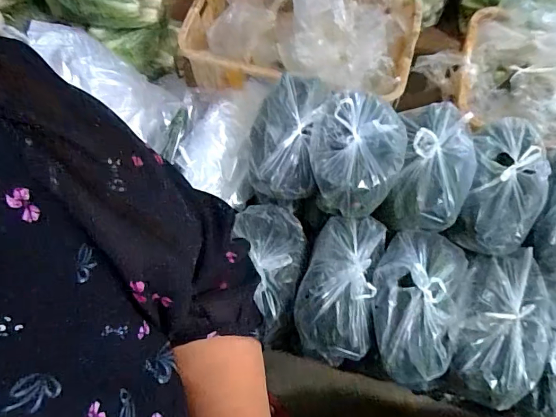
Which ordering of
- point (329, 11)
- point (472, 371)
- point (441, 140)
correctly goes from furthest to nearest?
point (329, 11)
point (441, 140)
point (472, 371)

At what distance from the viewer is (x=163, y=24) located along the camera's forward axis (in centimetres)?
132.8

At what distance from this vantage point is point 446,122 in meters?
1.013

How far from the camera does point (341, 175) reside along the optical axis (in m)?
0.922

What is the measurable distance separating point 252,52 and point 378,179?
0.725 meters

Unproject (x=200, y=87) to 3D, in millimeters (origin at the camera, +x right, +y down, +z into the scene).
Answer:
(-246, -382, 1326)

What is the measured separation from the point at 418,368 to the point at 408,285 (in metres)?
0.178

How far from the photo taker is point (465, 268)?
0.978m

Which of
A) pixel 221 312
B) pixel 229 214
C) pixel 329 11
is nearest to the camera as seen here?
pixel 221 312

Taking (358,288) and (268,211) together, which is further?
(268,211)

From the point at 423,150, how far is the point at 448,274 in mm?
286

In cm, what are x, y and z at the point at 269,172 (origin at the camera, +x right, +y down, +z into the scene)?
(-2.1, -8.5, 99.2)

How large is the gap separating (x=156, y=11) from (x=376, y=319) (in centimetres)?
109.2

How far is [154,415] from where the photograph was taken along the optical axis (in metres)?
0.205

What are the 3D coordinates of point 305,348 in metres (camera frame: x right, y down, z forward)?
(0.063, 0.323, 0.976)

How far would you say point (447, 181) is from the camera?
0.998 metres

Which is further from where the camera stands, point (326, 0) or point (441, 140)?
point (326, 0)

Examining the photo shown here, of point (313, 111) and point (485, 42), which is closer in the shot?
point (313, 111)

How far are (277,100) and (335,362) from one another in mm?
644

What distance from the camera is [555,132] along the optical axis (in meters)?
1.230

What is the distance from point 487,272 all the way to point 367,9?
0.826m

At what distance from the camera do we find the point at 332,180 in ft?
3.025

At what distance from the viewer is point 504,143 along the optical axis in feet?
3.349
